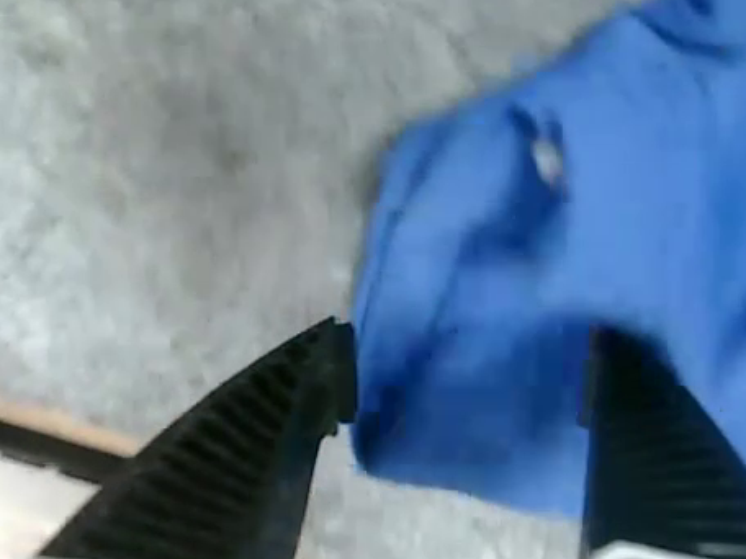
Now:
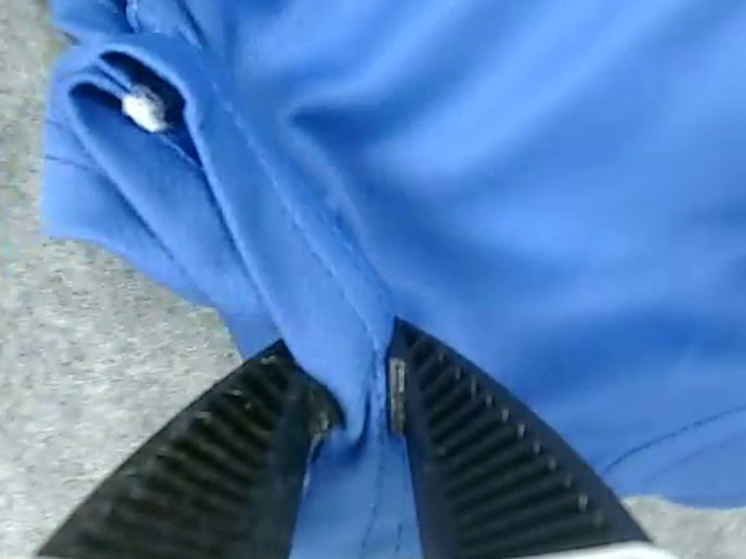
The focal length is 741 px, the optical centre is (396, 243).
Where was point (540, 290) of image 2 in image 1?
out of view
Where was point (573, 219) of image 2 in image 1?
out of view
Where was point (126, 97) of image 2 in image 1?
moved
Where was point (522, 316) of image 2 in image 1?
out of view
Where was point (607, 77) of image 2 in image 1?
out of view
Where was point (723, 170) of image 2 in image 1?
out of view
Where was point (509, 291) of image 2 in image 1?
out of view
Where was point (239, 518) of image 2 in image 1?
on the gripper
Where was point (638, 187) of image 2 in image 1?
out of view
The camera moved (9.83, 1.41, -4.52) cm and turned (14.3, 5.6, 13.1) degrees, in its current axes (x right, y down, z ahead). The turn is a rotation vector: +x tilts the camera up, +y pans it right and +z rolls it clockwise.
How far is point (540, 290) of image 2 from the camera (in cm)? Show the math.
Match in image 1: out of view, so can't triangulate
Depth by eye ≈ 16.5 cm
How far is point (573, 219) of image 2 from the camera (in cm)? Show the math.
Match in image 1: out of view, so can't triangulate
Depth by eye ≈ 16.1 cm
